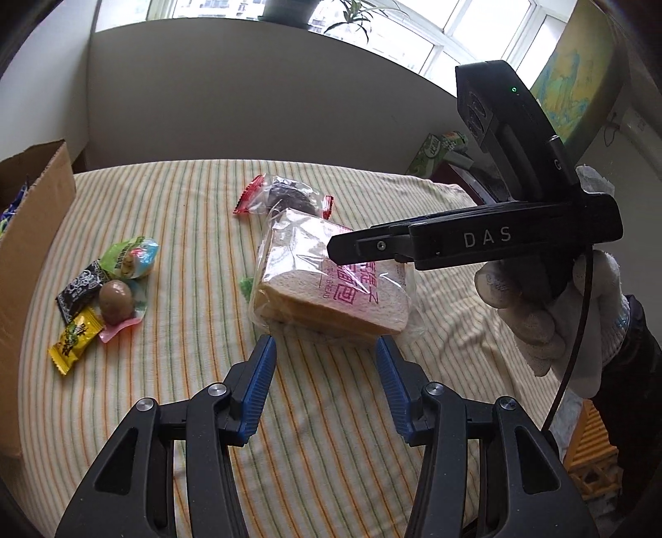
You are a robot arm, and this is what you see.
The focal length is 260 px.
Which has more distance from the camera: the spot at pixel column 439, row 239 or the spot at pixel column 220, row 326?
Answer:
The spot at pixel column 220, row 326
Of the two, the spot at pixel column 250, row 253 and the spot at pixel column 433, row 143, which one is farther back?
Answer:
The spot at pixel column 433, row 143
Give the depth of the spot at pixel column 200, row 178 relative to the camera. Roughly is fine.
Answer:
0.22 metres
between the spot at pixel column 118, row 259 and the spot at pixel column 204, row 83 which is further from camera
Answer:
The spot at pixel column 204, row 83
